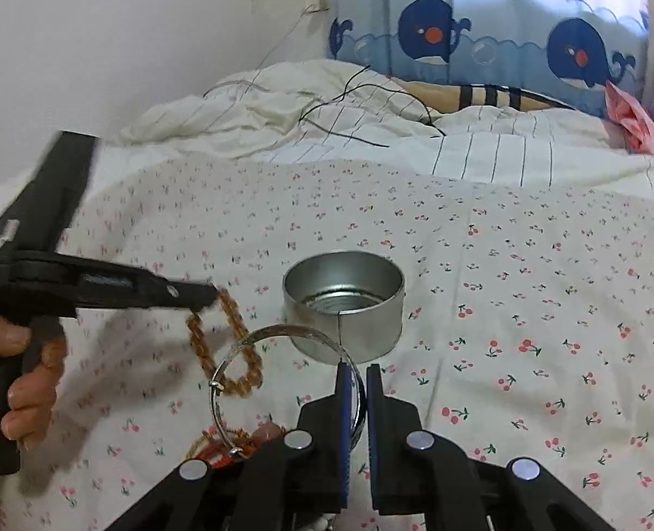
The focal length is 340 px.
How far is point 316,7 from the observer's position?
901 mm

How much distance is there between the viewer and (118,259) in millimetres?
436

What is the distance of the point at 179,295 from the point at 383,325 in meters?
0.147

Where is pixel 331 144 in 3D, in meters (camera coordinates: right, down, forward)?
(0.007, -0.272, 0.723)

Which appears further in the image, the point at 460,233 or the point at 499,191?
the point at 499,191

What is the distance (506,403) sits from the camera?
0.604ft

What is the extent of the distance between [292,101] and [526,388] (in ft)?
2.807

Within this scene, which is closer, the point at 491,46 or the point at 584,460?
the point at 584,460

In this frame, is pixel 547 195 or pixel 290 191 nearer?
pixel 547 195

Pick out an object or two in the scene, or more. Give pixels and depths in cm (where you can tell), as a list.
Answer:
- metal tin [344,304]
- cherry-print sheet [549,309]: 24.7 cm

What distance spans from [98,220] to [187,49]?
67.3 cm

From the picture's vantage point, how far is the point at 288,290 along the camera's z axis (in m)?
0.273

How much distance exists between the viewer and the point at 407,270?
346 millimetres

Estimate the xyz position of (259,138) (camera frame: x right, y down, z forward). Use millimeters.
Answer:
(-174, -323, 800)

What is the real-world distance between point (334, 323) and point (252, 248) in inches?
7.97

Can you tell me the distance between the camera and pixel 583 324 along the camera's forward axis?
221mm

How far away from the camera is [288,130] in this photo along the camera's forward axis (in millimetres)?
830

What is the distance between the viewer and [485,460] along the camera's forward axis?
16.0 cm
